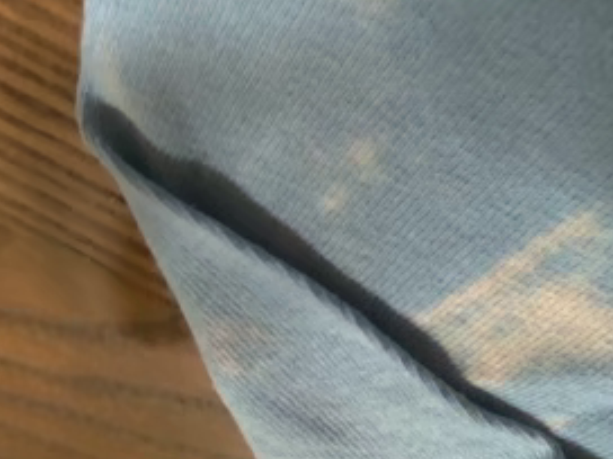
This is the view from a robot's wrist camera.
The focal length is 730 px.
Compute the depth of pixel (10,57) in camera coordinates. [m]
Around 0.087 metres.

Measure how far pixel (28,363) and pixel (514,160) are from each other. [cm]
The distance is about 8.6 centimetres.

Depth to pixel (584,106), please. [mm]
Roughly 70 millimetres.

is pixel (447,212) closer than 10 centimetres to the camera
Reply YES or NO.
YES.

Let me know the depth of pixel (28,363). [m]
Pixel (28,363) sits about 0.119 metres away.

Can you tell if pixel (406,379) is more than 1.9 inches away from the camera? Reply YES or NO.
YES.

